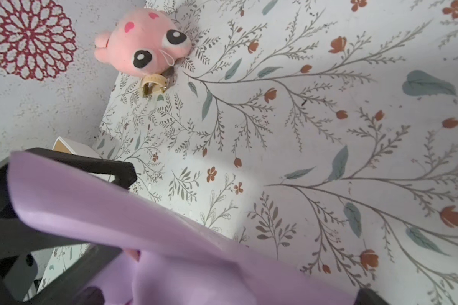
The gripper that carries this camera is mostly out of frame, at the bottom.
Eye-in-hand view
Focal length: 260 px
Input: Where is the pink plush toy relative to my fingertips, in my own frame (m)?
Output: left 0.115 meters; up 0.057 meters; forward 0.335 meters
